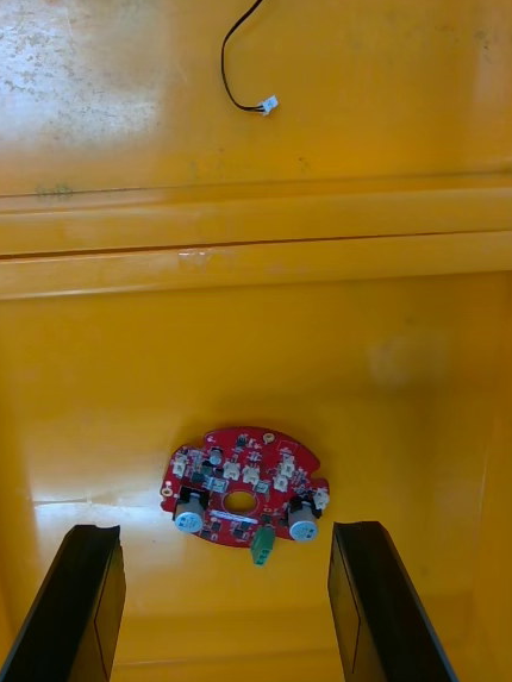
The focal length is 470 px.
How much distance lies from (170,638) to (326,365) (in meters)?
0.214

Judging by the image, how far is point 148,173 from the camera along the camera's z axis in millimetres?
216

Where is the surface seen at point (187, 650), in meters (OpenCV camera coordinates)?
(-0.046, 0.207, 0.318)

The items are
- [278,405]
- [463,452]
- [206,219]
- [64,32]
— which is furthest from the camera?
[463,452]

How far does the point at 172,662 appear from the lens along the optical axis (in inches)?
12.60

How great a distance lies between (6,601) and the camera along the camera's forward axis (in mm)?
293

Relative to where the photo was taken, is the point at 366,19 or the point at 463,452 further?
the point at 463,452

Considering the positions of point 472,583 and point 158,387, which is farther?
point 472,583

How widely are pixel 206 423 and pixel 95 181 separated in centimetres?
13.9

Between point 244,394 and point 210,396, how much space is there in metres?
0.019

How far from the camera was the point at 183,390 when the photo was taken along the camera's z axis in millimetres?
254

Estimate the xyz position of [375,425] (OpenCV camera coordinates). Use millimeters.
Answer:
(67, 48, 271)

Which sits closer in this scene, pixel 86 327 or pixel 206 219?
pixel 206 219

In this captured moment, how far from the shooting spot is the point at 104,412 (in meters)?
0.255

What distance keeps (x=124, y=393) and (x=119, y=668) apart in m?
0.203

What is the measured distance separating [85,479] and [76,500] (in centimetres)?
1.6

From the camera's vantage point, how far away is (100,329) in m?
0.239

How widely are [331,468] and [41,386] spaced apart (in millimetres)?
170

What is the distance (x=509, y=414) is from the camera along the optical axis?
26.6 cm

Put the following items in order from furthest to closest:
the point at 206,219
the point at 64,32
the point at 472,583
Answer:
1. the point at 472,583
2. the point at 64,32
3. the point at 206,219

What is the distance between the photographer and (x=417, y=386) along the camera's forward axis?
264 mm

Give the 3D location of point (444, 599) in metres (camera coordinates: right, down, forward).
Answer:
(0.124, 0.170, 0.319)

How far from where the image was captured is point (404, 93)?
0.701ft
